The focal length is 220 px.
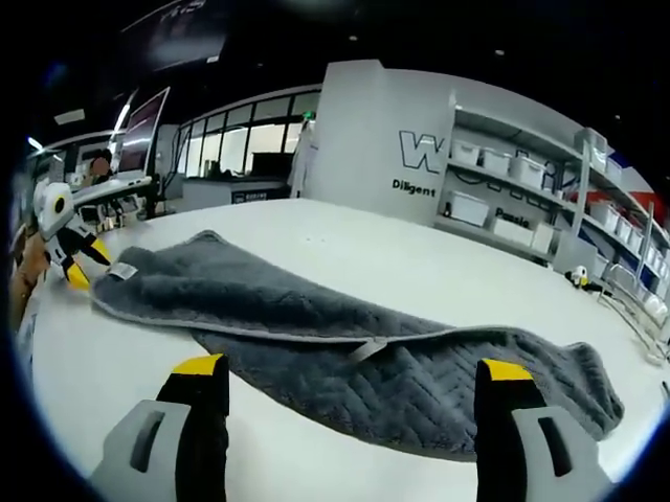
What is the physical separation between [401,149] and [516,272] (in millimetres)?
2261

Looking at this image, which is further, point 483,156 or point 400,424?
point 483,156

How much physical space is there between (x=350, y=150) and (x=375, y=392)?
9.051ft

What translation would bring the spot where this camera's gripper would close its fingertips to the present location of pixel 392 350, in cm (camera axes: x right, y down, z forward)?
(2.8, 2.5, 5.6)

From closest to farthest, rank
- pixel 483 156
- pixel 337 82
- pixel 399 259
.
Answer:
pixel 399 259 → pixel 483 156 → pixel 337 82

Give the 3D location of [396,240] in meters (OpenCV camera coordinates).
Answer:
(0.138, -0.060, 0.619)

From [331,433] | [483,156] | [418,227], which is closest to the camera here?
[331,433]

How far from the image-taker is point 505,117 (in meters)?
1.71

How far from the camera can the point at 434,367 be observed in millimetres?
179

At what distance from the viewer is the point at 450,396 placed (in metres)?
0.14

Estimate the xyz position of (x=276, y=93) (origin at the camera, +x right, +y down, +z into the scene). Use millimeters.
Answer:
(-1318, -3121, 3092)

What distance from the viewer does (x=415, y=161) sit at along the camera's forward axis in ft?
7.67

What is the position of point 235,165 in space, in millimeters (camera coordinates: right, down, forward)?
(-2374, -2013, 3923)

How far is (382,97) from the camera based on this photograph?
85.15 inches

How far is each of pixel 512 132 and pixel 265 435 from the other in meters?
2.60

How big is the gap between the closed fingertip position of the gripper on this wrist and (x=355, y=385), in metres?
0.05

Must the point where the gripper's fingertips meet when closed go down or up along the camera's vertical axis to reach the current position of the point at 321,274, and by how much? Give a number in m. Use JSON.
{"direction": "up", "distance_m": 0.035}

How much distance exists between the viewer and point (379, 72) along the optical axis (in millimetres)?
2034

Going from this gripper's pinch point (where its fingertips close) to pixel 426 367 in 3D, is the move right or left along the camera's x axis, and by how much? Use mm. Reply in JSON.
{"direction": "right", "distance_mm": 61}

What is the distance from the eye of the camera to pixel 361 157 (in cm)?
249.0

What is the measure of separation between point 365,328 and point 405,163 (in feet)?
8.48

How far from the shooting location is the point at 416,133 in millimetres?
2219

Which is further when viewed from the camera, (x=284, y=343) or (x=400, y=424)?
(x=284, y=343)

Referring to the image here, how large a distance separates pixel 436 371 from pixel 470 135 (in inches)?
106.50

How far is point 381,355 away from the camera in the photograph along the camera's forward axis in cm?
18.1

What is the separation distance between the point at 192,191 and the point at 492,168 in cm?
332.4

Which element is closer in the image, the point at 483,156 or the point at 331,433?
the point at 331,433
